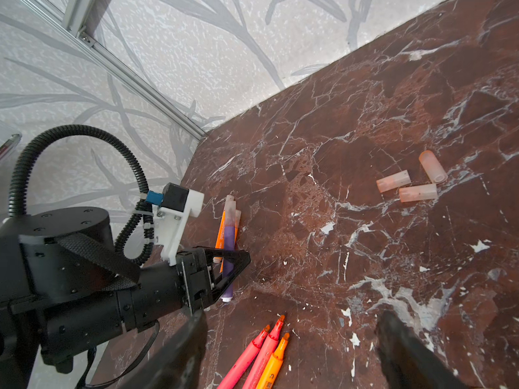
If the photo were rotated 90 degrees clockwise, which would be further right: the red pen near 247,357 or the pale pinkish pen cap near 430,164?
The pale pinkish pen cap
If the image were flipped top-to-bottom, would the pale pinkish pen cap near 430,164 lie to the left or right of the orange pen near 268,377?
Right
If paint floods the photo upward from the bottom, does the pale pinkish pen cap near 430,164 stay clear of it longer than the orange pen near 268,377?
Yes
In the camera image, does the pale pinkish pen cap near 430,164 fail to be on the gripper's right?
No
